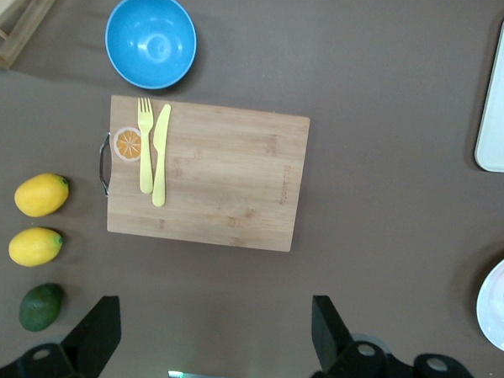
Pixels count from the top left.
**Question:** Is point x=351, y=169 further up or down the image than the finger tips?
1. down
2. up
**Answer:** 2. up

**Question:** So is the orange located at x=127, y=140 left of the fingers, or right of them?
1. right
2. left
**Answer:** 2. left

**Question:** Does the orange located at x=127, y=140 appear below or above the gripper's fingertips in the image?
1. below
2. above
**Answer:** 2. above

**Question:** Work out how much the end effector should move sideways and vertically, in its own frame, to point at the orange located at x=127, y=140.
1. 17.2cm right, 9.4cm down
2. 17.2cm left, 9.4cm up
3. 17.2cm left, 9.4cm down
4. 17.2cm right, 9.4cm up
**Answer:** 2. 17.2cm left, 9.4cm up

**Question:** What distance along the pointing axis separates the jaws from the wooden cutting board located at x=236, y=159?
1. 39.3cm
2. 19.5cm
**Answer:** 1. 39.3cm

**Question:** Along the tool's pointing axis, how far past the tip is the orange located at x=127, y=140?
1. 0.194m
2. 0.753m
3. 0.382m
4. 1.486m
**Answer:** 3. 0.382m

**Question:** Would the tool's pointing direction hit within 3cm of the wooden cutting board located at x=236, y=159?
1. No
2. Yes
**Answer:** 1. No

